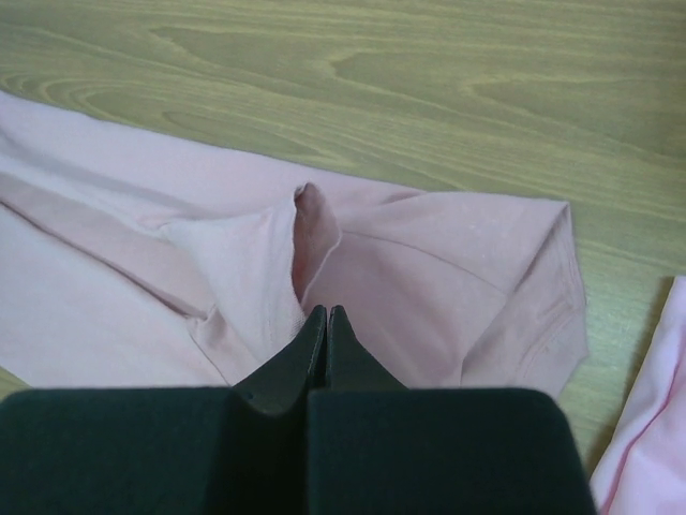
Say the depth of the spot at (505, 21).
Somewhere near 11.2 inches.
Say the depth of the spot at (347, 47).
The spot at (347, 47) sits about 12.5 inches away.
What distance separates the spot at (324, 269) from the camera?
Depth: 11.5 inches.
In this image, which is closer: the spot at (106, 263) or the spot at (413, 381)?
The spot at (413, 381) is nearer the lens.
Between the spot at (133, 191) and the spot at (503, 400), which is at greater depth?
Looks like the spot at (133, 191).
